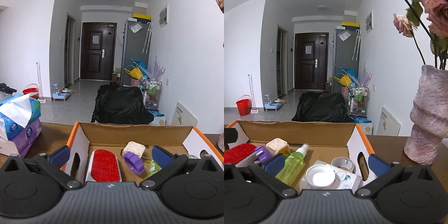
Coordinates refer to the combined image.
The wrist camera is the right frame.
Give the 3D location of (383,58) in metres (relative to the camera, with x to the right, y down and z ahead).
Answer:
(0.516, -0.583, 1.233)

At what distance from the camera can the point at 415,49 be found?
25.80 inches

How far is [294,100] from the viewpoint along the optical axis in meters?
3.19

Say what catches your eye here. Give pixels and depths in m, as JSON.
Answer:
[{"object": "cardboard box", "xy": [299, 132], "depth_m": 0.294}]

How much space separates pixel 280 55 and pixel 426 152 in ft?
12.41

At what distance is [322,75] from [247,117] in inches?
112.43

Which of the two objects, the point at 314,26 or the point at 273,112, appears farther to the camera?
the point at 314,26

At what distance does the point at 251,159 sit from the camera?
0.649 ft

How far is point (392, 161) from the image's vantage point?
27.7cm

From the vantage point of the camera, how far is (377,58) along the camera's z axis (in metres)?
1.40

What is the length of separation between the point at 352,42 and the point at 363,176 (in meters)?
2.71

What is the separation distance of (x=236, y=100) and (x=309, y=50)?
2.79 m

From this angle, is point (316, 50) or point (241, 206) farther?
point (316, 50)

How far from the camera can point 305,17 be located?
3.26 meters

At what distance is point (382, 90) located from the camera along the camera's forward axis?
127.4 centimetres

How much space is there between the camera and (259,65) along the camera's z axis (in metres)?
2.04

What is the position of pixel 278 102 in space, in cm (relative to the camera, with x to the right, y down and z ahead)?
(-125.7, -22.9, 261.0)

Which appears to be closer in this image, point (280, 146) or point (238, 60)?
point (280, 146)
